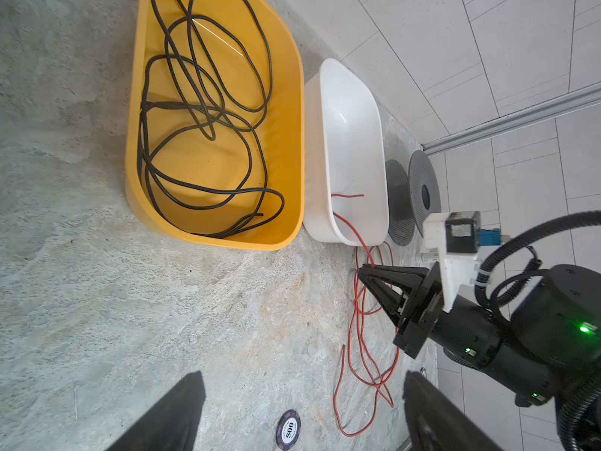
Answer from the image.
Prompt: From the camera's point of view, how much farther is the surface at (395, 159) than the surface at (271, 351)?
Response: 33.5 cm

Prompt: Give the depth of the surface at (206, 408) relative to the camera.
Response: 23.8 cm

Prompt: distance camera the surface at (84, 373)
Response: 18.2 cm

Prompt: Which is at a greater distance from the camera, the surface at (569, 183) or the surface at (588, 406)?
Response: The surface at (569, 183)

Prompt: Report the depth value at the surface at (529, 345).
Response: 21.0 cm

